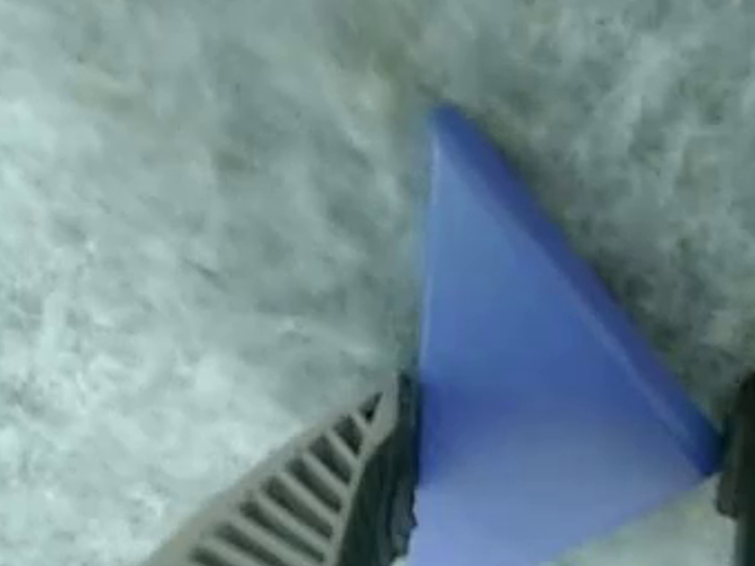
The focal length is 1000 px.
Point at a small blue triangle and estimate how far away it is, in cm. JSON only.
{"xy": [562, 431], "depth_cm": 11.3}
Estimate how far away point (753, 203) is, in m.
0.11
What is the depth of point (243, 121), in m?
0.11
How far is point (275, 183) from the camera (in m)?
0.11
